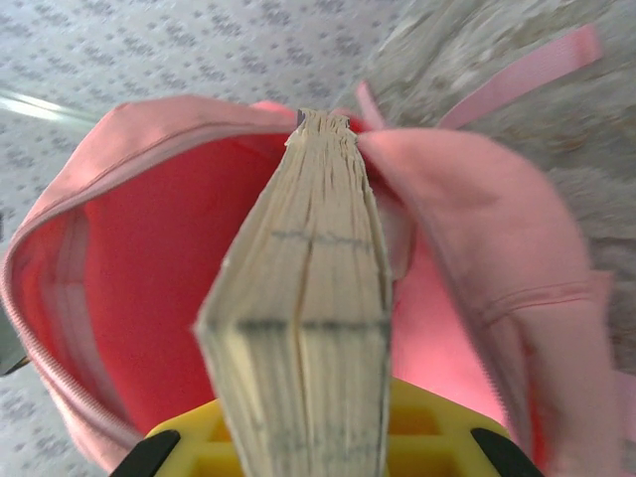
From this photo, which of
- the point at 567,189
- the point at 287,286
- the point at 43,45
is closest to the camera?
the point at 287,286

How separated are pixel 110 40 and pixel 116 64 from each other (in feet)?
0.184

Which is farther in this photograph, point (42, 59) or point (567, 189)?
point (42, 59)

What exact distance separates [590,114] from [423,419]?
29.7cm

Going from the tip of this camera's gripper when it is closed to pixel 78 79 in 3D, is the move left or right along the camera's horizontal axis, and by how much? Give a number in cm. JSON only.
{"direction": "left", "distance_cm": 47.8}

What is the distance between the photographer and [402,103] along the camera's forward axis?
1.693ft

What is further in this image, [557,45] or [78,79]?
[78,79]

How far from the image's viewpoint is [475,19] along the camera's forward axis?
0.412 meters

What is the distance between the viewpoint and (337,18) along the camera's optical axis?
23.59 inches

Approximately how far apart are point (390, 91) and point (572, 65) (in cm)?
28.8

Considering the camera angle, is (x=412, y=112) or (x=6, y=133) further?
(x=6, y=133)

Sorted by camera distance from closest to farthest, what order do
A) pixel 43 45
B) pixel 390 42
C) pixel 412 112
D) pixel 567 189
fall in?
pixel 567 189 < pixel 412 112 < pixel 390 42 < pixel 43 45

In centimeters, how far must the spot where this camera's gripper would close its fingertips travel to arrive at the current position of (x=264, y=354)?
5.2

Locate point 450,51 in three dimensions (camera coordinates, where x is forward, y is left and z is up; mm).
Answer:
(442, -150, 214)

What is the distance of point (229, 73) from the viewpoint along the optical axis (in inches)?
28.38

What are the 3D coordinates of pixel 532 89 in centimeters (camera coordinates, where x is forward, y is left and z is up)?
(32.5, -17.9, 12.5)

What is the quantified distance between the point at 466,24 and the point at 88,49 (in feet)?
2.091

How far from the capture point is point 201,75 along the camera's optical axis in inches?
28.65

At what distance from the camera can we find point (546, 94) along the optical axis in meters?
0.312

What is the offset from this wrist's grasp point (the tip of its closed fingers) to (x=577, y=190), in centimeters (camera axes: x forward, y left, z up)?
(17.8, -18.1, 7.0)

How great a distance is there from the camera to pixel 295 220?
0.199 feet

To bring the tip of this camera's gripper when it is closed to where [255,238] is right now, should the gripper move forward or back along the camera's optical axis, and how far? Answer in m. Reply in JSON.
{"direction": "back", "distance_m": 0.035}

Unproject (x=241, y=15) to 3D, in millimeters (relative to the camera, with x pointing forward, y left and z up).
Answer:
(603, 123, 349)

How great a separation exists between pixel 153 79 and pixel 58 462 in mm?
710

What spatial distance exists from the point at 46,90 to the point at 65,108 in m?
0.050

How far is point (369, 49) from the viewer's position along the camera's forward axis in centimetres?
65.0

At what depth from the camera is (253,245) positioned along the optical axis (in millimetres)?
57
